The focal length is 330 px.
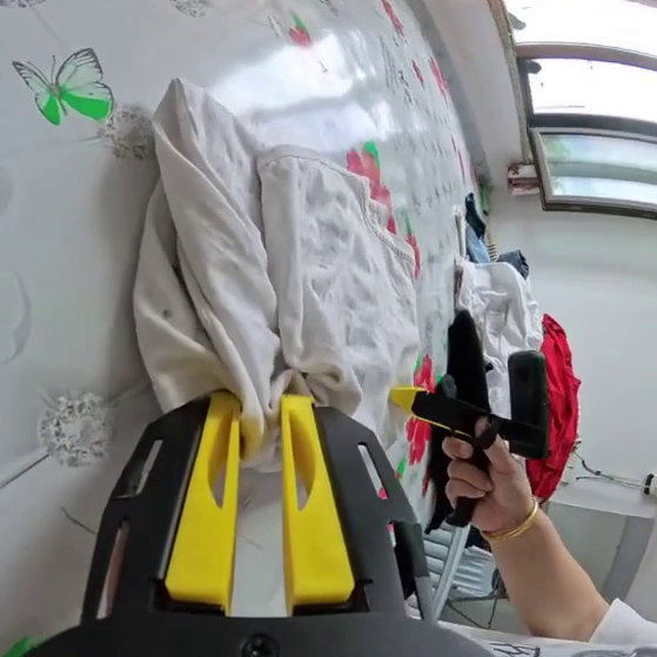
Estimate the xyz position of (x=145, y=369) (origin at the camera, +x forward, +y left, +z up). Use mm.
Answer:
(127, 79, -16)

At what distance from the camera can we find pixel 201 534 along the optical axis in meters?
0.06

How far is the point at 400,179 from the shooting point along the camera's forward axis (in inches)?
18.12

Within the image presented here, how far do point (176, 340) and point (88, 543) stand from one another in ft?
0.32

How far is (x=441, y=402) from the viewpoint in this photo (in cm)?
29.2

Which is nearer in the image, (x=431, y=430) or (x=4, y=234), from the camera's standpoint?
(x=4, y=234)

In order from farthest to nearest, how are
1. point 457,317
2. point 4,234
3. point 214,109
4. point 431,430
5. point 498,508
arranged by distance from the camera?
point 457,317 > point 431,430 > point 498,508 > point 214,109 > point 4,234

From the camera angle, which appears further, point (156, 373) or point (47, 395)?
point (156, 373)

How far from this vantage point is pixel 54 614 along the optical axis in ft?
0.23

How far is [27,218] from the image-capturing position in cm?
8.5

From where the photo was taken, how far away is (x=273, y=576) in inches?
7.75

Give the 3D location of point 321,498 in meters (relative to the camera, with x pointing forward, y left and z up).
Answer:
(0.075, 0.001, -0.042)

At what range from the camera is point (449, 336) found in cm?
73.8

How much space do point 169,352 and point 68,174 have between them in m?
0.09

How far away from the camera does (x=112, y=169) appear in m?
0.12

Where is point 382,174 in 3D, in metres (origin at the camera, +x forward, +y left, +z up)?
(0.396, -0.071, 0.191)

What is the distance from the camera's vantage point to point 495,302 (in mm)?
862

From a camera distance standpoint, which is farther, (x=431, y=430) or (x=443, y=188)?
(x=443, y=188)

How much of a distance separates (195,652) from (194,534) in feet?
0.10

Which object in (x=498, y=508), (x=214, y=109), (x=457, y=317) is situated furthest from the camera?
(x=457, y=317)

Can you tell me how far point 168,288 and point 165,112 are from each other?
0.09 m

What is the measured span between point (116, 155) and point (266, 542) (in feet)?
0.79

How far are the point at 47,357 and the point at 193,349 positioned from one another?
0.06 m
